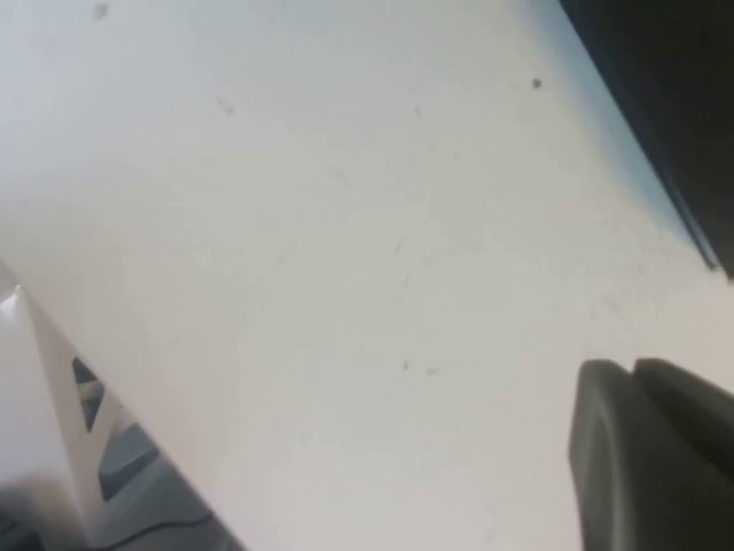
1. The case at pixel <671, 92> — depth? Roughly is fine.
10 inches, roughly.
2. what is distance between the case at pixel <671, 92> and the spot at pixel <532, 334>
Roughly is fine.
About 4 inches apart.
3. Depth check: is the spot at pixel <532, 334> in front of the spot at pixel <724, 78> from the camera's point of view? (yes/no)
No
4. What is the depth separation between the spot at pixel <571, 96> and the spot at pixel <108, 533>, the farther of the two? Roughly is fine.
9 inches more distance.
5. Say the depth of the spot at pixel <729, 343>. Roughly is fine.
Depth: 10 inches.
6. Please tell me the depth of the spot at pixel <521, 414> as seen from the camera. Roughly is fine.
I'd say 11 inches.
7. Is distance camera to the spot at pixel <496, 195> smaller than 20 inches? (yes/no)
Yes
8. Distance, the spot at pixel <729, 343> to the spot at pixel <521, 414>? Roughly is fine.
They're about 3 inches apart.
